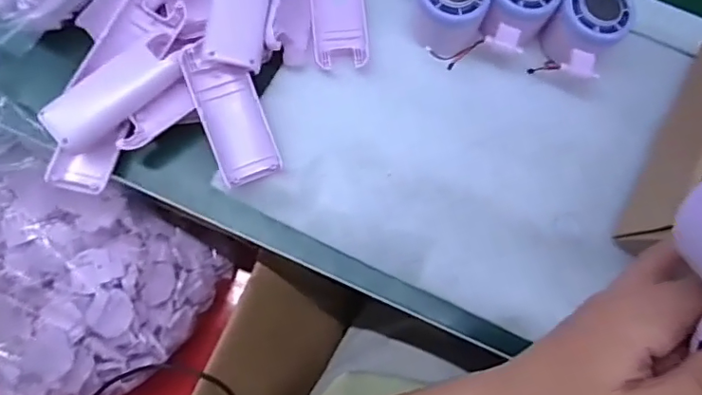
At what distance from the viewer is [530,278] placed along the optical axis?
0.387m

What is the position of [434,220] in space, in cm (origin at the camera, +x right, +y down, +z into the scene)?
(6.4, 1.6, 40.2)

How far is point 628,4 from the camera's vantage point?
1.235 ft

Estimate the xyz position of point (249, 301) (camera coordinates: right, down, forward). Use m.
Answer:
(-0.087, 0.089, 0.483)

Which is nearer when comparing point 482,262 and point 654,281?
point 654,281

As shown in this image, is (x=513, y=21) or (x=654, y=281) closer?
(x=654, y=281)

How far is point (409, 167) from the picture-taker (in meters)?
0.407

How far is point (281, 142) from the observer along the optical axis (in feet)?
1.355

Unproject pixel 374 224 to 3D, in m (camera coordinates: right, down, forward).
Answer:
(0.019, 0.019, 0.403)

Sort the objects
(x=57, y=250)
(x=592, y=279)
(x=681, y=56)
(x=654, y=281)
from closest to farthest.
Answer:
(x=654, y=281) < (x=592, y=279) < (x=681, y=56) < (x=57, y=250)

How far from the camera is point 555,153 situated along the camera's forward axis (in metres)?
0.402

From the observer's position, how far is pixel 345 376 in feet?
1.653

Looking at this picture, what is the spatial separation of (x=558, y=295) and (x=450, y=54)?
198 millimetres

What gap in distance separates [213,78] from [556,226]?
27.7cm

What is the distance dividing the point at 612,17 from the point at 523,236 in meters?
0.177

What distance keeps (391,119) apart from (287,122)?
0.266 ft

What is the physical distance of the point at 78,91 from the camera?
393 millimetres

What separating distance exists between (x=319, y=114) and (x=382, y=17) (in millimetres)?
95

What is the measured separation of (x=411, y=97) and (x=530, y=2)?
0.380ft

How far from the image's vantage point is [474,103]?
405 millimetres

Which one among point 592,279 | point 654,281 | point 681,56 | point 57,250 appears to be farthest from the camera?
point 57,250

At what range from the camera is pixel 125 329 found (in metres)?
0.476
